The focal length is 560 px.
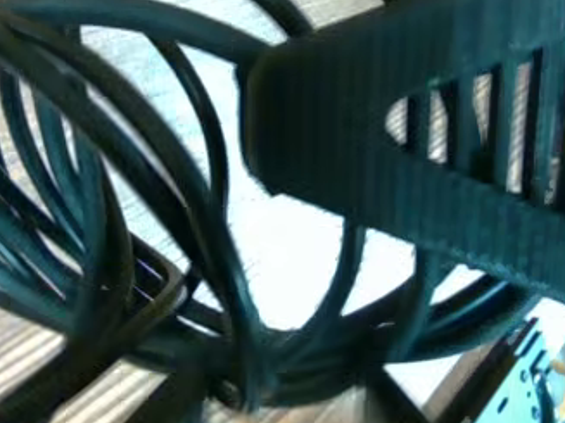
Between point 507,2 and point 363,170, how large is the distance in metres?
0.024

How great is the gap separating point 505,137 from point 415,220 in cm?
1.4

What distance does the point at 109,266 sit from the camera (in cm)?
9.3

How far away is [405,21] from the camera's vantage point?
6.0cm

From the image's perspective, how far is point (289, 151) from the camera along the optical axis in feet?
0.211

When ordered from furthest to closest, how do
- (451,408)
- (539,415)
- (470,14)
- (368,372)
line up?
(539,415) → (451,408) → (368,372) → (470,14)

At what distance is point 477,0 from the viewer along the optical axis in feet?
0.195

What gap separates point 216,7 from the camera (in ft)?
0.935

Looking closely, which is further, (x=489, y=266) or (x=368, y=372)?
(x=368, y=372)

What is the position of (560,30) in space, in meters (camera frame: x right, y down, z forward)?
(0.030, -0.020, 0.059)

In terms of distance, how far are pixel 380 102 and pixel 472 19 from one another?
0.043ft

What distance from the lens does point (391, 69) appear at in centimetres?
6.1

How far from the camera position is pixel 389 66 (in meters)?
0.061

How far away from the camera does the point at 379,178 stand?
64mm

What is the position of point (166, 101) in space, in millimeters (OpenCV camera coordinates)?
(-54, -52, 263)

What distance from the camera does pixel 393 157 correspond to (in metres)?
0.064

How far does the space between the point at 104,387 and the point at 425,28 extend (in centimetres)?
23.4

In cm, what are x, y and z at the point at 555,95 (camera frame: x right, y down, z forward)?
(3.1, -1.3, 6.3)

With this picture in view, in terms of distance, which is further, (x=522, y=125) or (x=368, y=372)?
(x=368, y=372)

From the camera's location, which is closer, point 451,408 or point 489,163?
point 489,163

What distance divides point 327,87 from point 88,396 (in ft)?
0.739

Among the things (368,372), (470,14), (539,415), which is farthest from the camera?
(539,415)

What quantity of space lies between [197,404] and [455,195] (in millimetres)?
49
